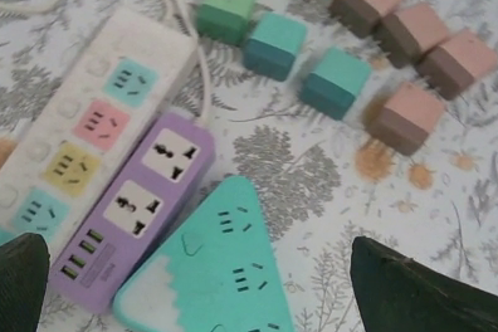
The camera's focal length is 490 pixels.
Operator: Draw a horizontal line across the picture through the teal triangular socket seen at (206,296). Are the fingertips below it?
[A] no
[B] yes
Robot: A
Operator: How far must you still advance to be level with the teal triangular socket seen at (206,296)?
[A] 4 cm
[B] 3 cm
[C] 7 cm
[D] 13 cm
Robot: C
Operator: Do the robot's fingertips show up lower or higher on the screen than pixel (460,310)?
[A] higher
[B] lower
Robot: A
